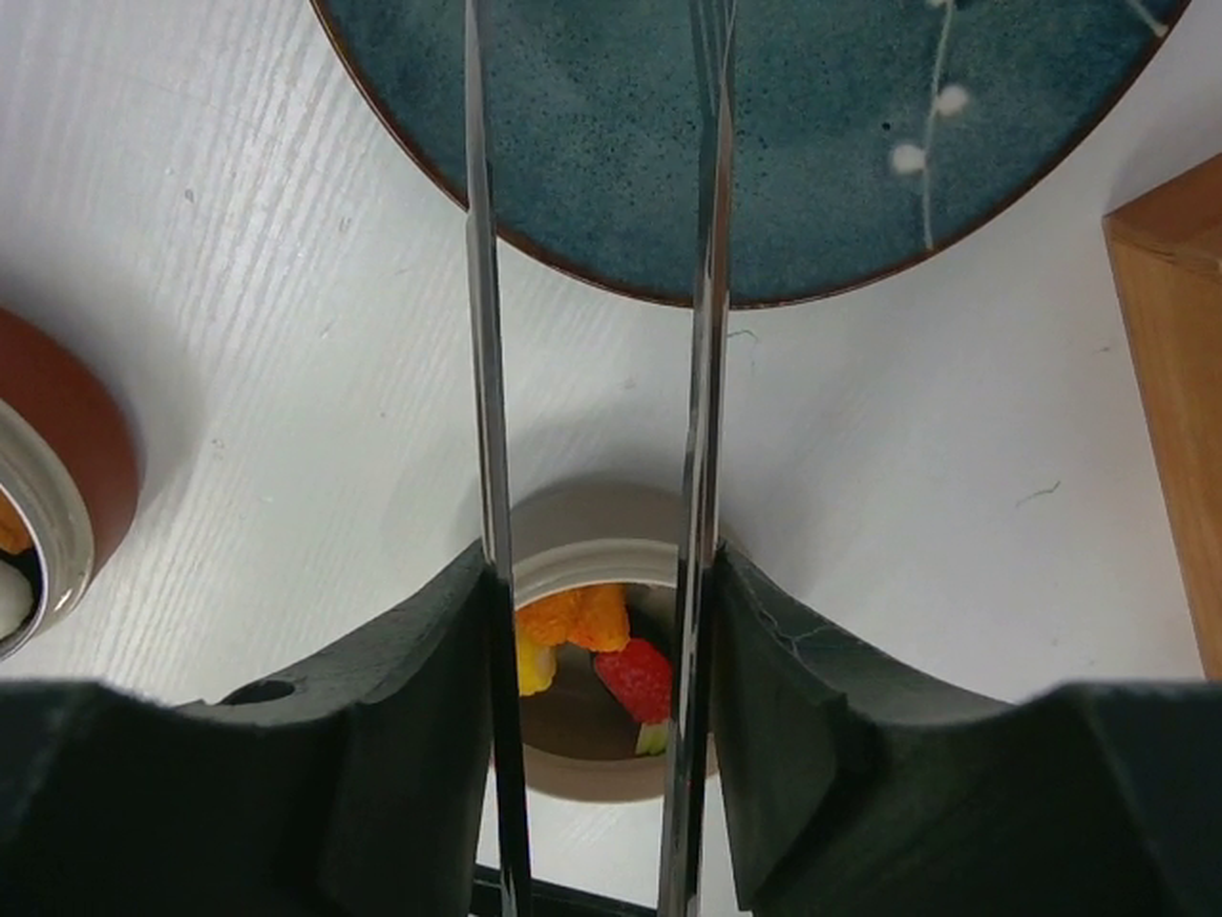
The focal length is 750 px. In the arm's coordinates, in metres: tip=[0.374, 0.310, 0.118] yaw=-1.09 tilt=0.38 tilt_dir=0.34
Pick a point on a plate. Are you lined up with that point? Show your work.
Plate: at (821, 134)
Spot straight below the gripper: (584, 355)
Gap right in the picture ≈ 0.063 m
Gap up in the picture ≈ 0.067 m
Picture right, in the arm's axes = (cos(yaw), sin(yaw)) = (cos(-1.09), sin(-1.09)) = (0.462, -0.887)
Picture up, in the arm's axes = (-sin(yaw), cos(yaw)) = (0.887, 0.462)
Move = gap right × picture right + gap up × picture up = 0.063 × (0.462, -0.887) + 0.067 × (0.887, 0.462) = (0.089, -0.025) m
Target = tip + move = (0.374, 0.310) + (0.089, -0.025) = (0.463, 0.285) m
Distance to move = √(0.089² + (-0.025)²) = 0.092 m
Lined up (within 0.02 m)? 0.092 ≥ 0.02, so no
